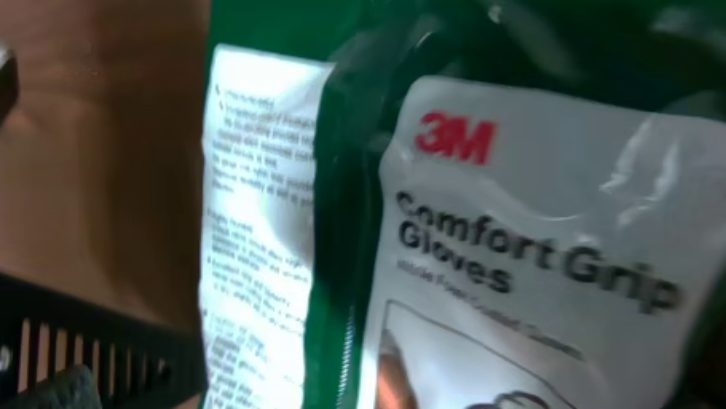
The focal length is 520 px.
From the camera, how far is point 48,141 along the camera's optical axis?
0.259 metres

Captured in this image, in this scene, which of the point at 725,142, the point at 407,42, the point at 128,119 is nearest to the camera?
the point at 725,142

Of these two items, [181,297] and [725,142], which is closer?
[725,142]

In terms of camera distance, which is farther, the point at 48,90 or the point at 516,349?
the point at 48,90

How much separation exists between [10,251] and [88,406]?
0.260 meters

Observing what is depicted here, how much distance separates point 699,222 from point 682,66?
2.6 cm

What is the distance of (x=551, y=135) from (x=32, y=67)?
27.8 centimetres

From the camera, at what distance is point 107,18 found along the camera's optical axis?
8.58 inches

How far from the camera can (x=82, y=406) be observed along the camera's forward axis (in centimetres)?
9.0

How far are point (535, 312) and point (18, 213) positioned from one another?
301 mm

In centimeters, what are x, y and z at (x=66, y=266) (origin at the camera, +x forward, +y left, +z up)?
(25.1, 14.7, -3.0)

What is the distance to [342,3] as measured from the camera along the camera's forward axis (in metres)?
0.129

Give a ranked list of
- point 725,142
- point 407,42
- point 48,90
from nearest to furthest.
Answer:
1. point 725,142
2. point 407,42
3. point 48,90

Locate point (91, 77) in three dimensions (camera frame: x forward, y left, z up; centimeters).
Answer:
(22.8, 12.0, 5.6)

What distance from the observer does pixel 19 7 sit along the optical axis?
0.278 metres

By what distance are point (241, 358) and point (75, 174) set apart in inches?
5.77

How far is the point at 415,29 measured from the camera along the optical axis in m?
0.115

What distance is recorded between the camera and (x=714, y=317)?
0.085 meters

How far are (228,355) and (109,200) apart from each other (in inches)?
4.20

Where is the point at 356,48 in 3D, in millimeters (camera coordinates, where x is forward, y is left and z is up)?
(124, 2, 37)

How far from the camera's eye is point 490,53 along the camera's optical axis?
104mm

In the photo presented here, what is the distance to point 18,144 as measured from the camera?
286mm

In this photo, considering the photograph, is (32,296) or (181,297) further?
(181,297)
